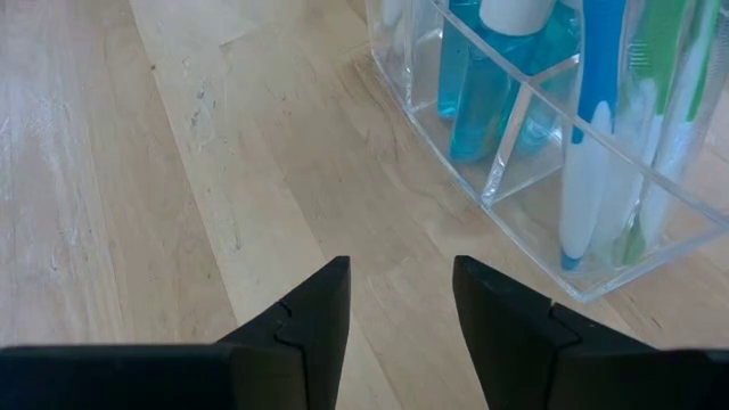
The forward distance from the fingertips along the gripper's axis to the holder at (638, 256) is 4 centimeters.
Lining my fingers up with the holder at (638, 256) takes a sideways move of 10 centimeters right.
